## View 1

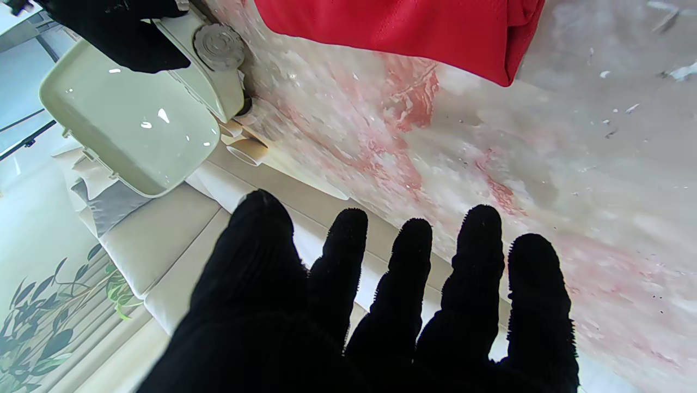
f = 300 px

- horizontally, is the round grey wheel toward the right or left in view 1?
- left
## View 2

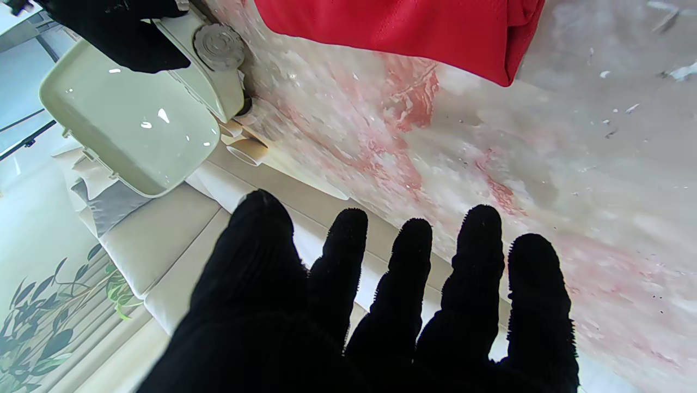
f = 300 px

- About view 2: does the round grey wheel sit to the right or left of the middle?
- left
